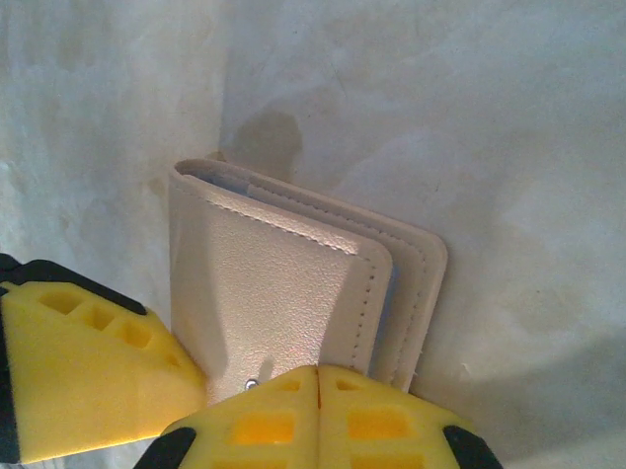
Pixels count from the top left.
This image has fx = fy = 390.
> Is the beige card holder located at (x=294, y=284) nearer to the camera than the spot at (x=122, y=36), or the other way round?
the beige card holder located at (x=294, y=284)
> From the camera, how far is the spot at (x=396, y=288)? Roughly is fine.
about 85 mm
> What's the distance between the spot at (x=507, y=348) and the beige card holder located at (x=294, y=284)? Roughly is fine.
about 47 mm
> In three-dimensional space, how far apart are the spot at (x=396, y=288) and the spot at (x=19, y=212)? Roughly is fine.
about 263 mm
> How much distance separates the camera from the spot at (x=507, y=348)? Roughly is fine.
about 79 mm
